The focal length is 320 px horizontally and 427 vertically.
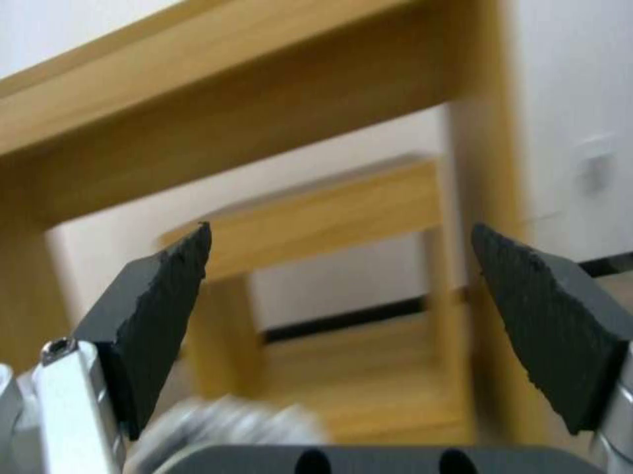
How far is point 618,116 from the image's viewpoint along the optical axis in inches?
40.80

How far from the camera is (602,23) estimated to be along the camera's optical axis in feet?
3.300

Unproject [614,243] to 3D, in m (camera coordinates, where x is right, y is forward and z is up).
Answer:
(1.025, 1.093, -0.011)

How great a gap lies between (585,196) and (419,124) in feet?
1.964

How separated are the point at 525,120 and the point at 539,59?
0.151 metres

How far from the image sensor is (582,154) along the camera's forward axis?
1071 millimetres

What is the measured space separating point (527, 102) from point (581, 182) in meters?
0.276

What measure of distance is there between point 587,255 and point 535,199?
9.34 inches

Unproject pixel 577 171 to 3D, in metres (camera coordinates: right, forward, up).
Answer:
(0.888, 1.081, 0.175)

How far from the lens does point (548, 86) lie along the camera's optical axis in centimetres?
106.1

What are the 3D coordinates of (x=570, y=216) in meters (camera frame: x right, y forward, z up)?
(0.883, 1.107, 0.061)

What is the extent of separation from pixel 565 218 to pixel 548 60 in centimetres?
40.8

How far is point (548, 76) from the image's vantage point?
105.7 cm

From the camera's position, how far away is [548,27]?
1.034 metres

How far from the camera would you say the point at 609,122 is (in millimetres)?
1043

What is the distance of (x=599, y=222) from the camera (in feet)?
3.584

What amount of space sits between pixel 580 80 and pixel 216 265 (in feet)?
4.005

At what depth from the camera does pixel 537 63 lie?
3.465ft
